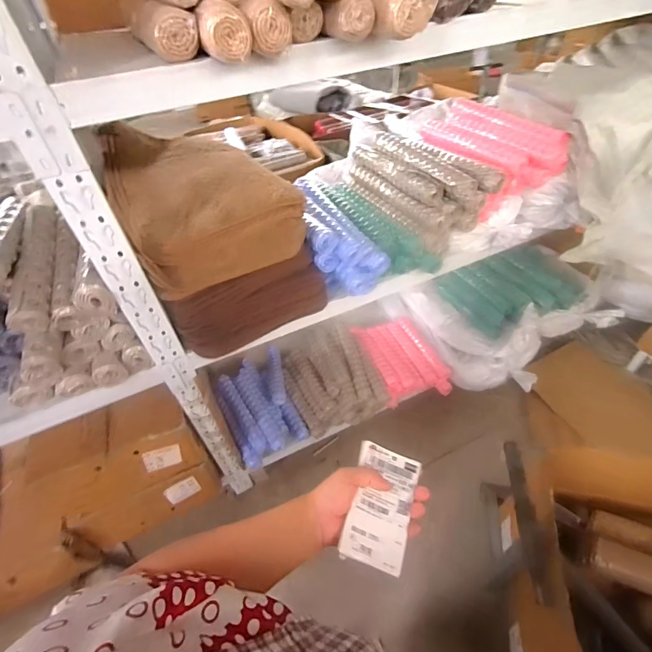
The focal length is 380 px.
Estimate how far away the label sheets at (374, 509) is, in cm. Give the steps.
Opposite edges: (393, 451), (367, 565)
True size ≈ 14.4 cm
Apparent size = √((393 - 367)² + (565 - 451)²) = 117 px
Depth = focal length · true size / apparent size = 380 · 14.4 / 117 = 46.8 cm
